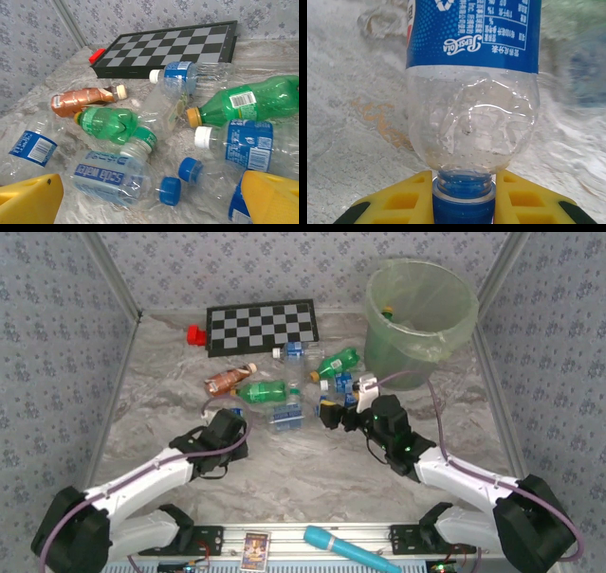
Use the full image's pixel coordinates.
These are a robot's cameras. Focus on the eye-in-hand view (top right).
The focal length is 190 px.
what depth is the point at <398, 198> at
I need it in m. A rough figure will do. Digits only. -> 0.07
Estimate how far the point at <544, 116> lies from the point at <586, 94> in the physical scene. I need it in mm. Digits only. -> 47
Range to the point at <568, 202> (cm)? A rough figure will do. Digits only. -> 6
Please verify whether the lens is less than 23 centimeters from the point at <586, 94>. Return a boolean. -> true
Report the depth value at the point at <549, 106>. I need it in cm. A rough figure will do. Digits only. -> 15
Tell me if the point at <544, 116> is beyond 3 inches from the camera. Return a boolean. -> true
